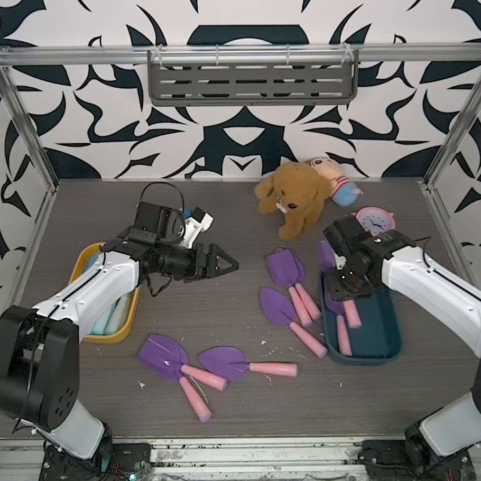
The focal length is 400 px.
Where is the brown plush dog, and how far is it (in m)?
(297, 192), 0.970 m
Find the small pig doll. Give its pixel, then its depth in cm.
(345, 192), 111.9 cm
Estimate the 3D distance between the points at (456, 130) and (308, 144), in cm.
40.3
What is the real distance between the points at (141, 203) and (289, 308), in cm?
45.6
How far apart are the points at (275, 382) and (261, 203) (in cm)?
49.1
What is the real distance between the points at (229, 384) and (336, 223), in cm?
40.8
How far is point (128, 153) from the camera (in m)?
1.193
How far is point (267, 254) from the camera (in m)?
1.025
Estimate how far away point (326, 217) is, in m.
1.124
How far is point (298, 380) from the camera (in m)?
0.855
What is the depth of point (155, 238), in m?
0.703
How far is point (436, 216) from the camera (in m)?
1.180
